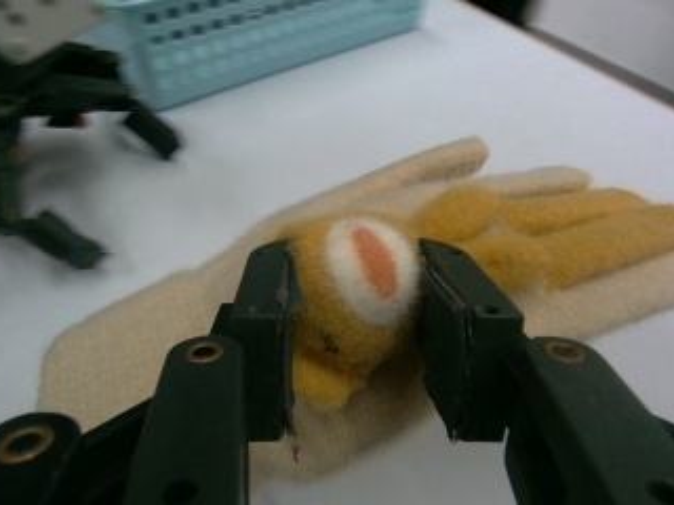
(1) The basket seen at <291, 34> closer than 50 cm to the lens? True or false?
Solution: true
(2) Estimate depth: the surface at <131, 268>. A rough figure will do.
Solution: 25 cm
(3) How much distance separates the camera from the surface at <110, 72>? A rough figure will do.
Solution: 29 cm
